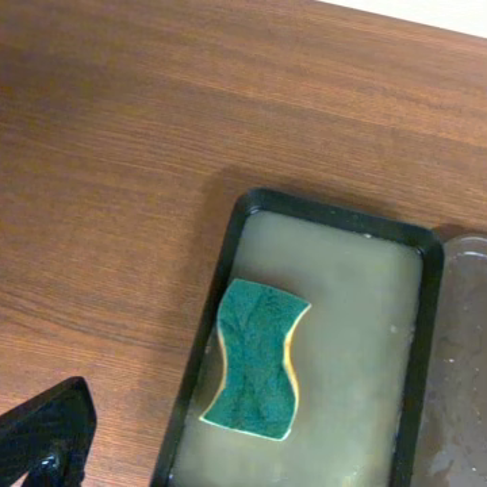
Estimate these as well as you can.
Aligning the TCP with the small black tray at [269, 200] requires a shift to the left.
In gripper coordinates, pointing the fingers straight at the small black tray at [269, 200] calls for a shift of 38 millimeters to the left and 72 millimeters down.
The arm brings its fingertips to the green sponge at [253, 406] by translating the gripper 44 millimeters to the left, 189 millimeters down and 178 millimeters forward.
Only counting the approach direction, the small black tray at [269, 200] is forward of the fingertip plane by 315 millimeters.
